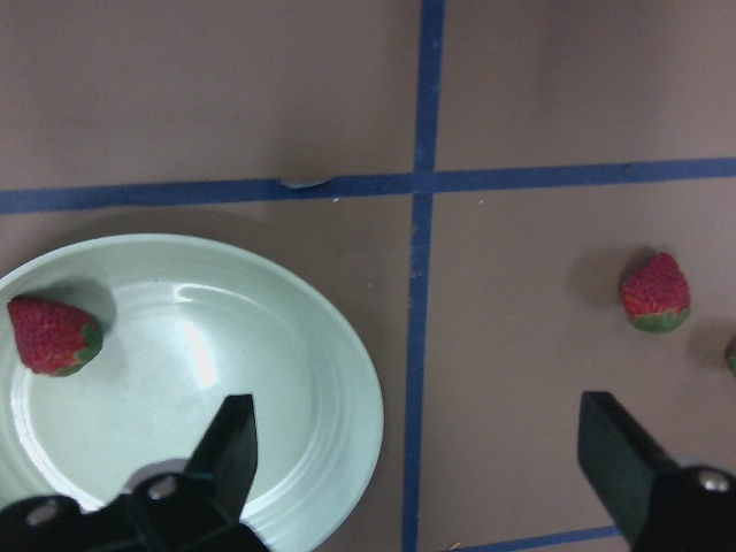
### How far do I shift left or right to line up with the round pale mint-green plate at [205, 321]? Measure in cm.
left: 9

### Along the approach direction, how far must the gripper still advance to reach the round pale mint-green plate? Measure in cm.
9

